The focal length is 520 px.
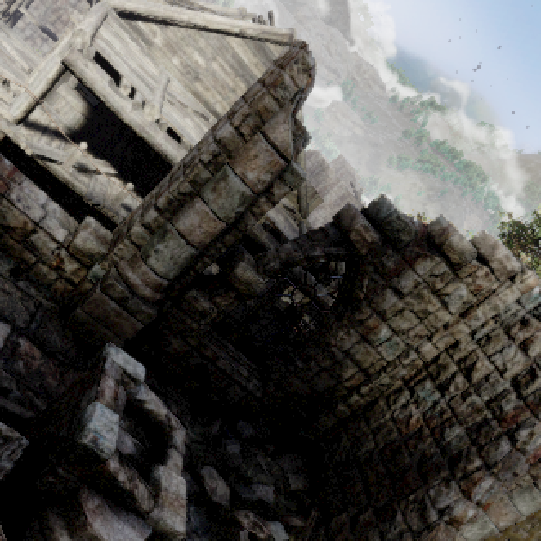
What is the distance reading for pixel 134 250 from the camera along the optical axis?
27.4 ft

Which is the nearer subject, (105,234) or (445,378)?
(105,234)

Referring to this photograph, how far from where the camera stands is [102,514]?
3.77m

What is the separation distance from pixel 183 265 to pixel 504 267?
18.2ft

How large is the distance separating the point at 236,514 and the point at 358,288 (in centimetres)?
442

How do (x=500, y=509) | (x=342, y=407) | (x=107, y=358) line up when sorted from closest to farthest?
(x=107, y=358) < (x=342, y=407) < (x=500, y=509)

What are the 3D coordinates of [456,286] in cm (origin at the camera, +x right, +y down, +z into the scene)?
(322, 37, 984)

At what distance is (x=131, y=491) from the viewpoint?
13.0ft

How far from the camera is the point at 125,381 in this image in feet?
15.7

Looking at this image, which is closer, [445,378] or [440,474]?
[440,474]

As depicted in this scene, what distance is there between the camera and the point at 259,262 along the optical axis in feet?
31.4

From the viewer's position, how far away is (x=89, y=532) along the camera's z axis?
3.63m

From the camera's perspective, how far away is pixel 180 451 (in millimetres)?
5063

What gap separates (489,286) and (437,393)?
2.11 meters

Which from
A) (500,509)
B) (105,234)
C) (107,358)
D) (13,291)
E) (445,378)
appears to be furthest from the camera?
(500,509)

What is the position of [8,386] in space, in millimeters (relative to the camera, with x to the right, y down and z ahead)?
(-3380, 1491, 6233)

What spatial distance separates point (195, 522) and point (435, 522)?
3.57 metres

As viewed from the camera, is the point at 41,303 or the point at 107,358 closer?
the point at 107,358

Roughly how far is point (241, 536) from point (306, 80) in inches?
260

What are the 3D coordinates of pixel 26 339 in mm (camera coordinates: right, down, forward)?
(-3573, 1003, 7199)

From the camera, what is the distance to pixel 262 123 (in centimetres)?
787

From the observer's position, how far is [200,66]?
15.6m

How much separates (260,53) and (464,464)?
40.3 ft
